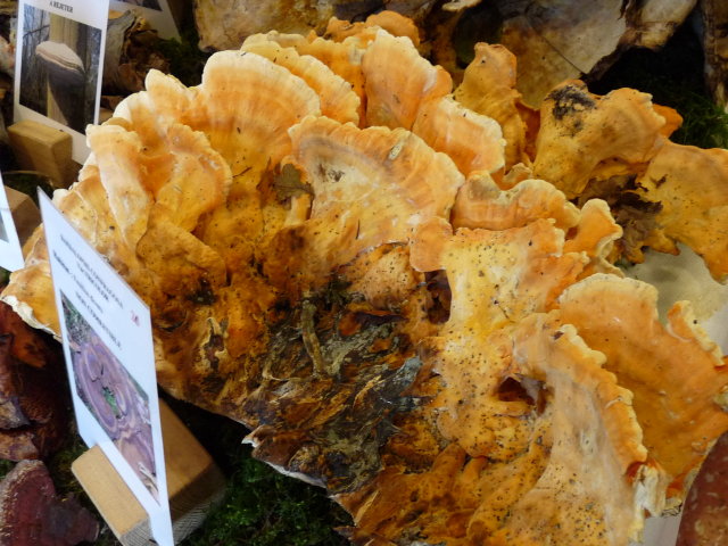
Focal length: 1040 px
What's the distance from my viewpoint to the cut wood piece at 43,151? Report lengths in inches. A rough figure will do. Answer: 22 inches
